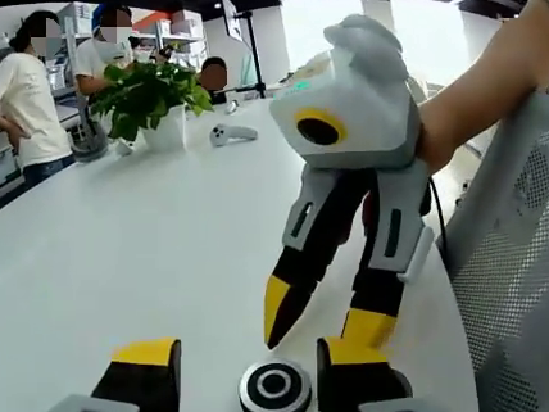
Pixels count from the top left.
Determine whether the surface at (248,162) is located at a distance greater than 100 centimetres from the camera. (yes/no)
no
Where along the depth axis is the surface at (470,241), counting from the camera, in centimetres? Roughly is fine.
22
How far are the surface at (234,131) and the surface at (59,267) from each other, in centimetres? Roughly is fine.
55
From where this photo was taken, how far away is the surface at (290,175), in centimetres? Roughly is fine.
46
